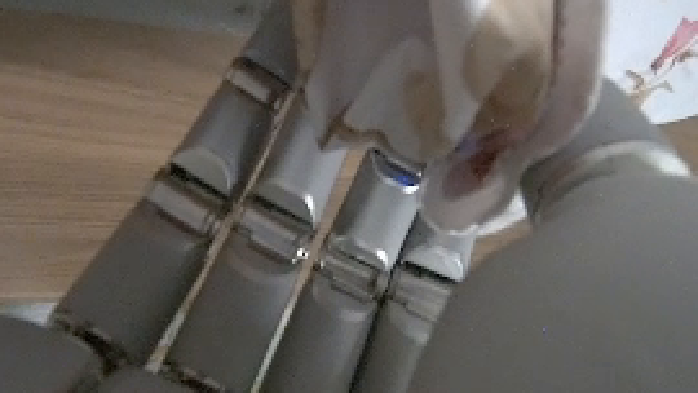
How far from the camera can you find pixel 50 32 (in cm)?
19.5

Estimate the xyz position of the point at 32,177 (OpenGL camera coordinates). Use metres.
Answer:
(-0.143, 0.007, -0.259)

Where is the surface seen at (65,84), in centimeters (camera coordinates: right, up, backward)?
(-10.4, 3.7, -21.5)

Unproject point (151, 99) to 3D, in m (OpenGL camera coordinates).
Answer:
(-0.078, 0.034, -0.230)

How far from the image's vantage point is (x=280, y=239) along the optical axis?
10.5 cm

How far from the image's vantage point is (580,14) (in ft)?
0.25

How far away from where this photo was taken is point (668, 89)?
22.9 cm

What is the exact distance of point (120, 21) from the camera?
196 mm

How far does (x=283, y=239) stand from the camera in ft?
0.34

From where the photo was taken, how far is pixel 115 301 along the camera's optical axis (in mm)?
88

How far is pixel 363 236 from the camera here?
10.9 cm

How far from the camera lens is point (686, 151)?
33.5cm
